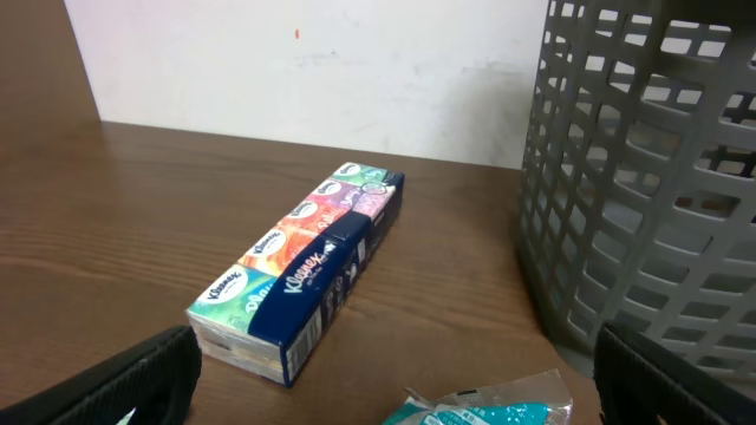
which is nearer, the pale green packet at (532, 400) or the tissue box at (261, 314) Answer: the pale green packet
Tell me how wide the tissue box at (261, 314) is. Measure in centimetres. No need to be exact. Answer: 9 cm
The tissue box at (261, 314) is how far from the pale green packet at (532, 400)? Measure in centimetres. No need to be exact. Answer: 17 cm
